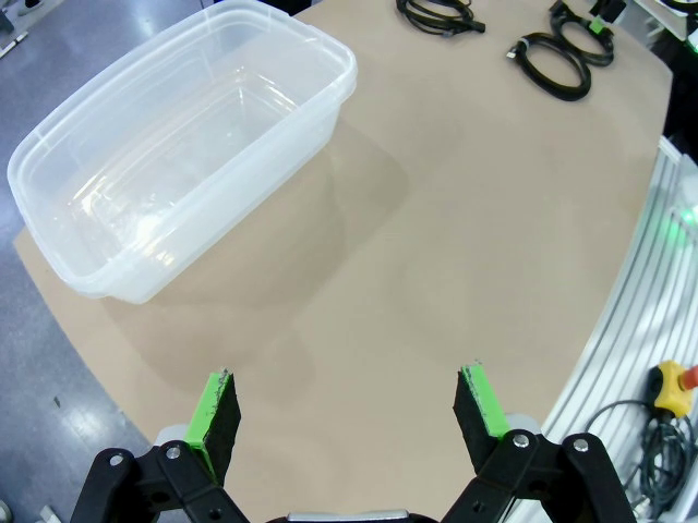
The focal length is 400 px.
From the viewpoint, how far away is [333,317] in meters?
0.372

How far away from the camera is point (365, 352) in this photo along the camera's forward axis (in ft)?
1.191

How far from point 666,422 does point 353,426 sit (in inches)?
21.74

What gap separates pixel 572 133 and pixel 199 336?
1.830 feet

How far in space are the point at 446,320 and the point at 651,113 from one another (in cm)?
61.8

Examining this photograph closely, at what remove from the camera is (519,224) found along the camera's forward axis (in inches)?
16.83

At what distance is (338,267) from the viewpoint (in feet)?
1.279

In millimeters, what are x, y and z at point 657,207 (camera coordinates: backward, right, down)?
(-654, 661, -130)

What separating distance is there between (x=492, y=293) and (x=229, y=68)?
414 millimetres

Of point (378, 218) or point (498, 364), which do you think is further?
point (378, 218)

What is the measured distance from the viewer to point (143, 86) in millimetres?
369

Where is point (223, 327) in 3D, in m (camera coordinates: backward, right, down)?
(-0.359, -0.119, 0.056)

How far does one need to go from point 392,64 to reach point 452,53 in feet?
0.350

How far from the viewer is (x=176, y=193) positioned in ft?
1.297

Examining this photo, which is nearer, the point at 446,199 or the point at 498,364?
the point at 498,364

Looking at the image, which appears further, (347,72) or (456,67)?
(456,67)

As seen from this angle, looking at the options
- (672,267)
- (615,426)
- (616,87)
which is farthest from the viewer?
(672,267)

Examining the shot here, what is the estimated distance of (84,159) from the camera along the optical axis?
36.4cm

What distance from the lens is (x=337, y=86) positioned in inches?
13.03

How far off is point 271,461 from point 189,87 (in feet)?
1.402

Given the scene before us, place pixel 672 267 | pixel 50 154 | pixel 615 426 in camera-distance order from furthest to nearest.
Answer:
pixel 672 267, pixel 615 426, pixel 50 154

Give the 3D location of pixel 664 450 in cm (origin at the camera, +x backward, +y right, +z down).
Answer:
(-46.8, 54.8, 31.5)

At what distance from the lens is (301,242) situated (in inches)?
15.59
